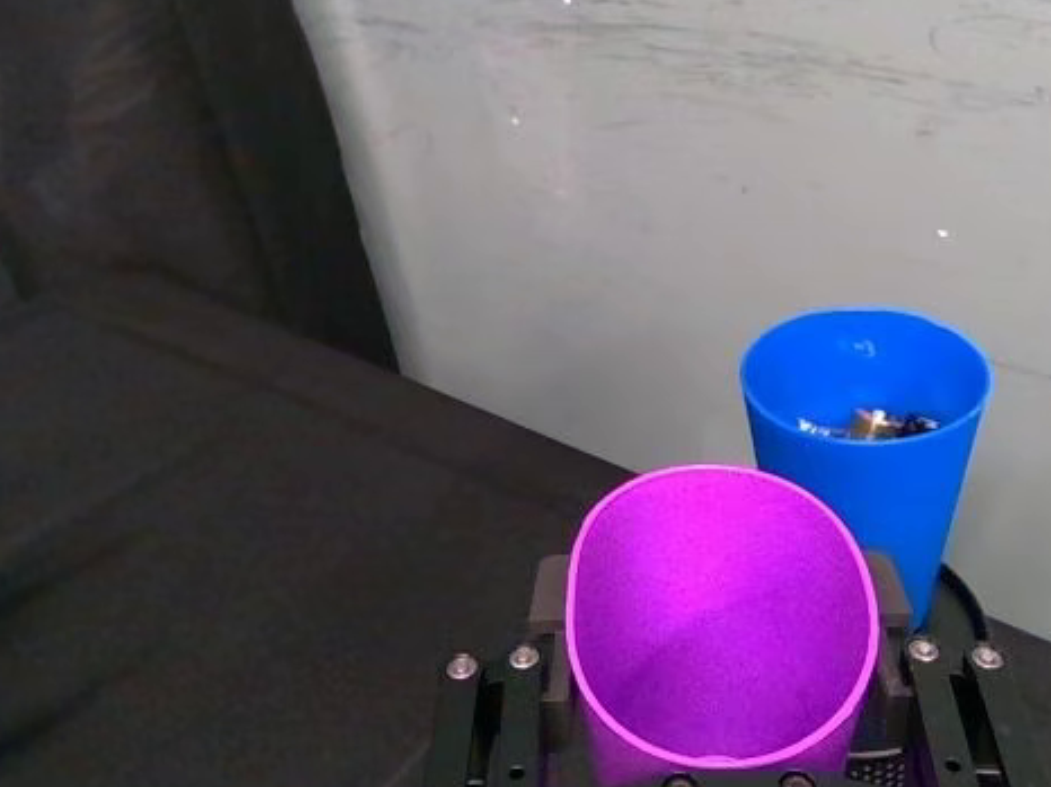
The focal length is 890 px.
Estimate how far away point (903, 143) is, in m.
0.584
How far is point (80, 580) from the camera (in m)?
0.434
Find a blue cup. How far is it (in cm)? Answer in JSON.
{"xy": [824, 364], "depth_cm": 25.8}
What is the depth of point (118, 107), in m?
0.726
